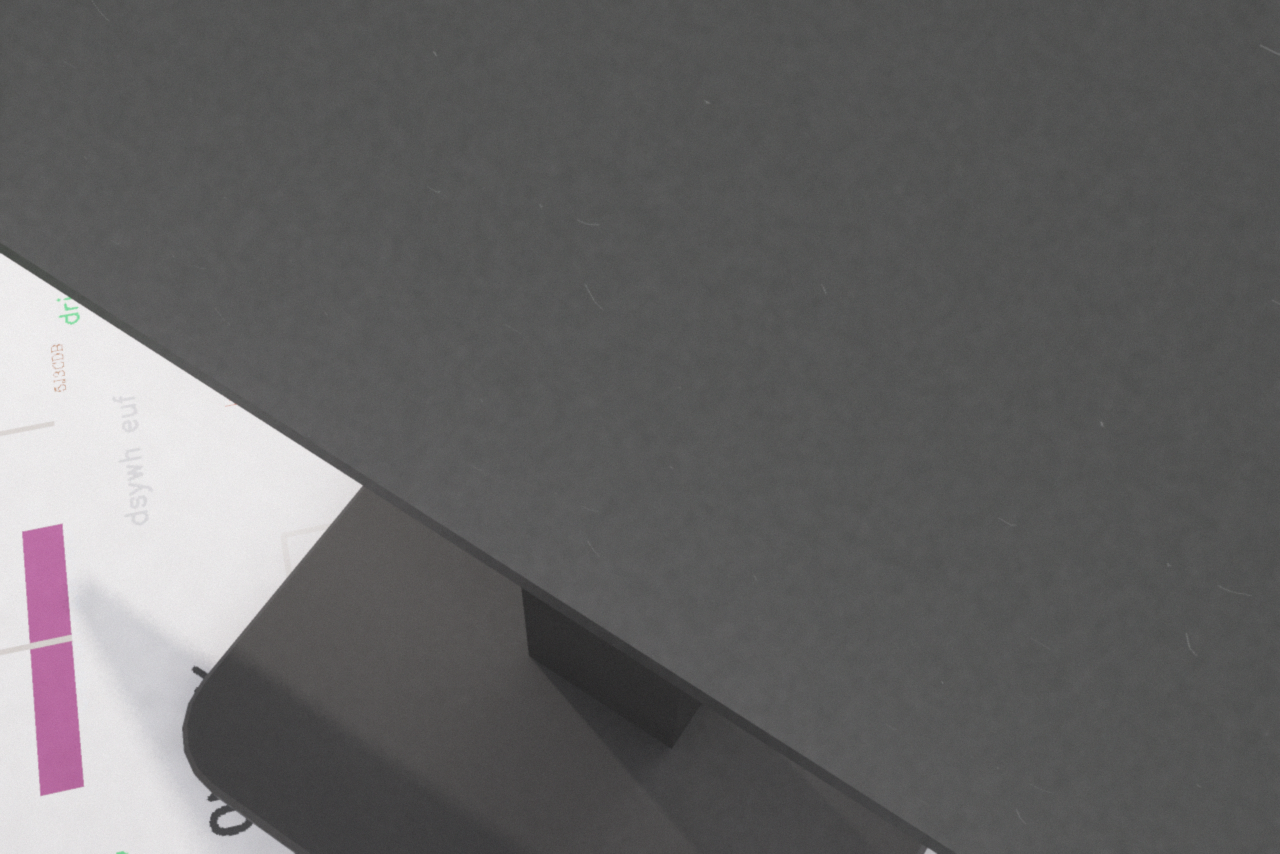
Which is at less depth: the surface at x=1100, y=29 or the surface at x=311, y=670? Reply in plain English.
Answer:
It's the surface at x=1100, y=29.
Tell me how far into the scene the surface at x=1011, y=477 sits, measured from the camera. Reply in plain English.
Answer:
About 0.24 metres.
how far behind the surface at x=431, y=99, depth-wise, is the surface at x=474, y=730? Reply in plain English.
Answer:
I'd say 0.26 metres.
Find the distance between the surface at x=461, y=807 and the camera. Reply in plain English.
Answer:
Its depth is about 0.50 metres.
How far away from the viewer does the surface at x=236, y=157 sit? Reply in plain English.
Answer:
0.32 metres, roughly.
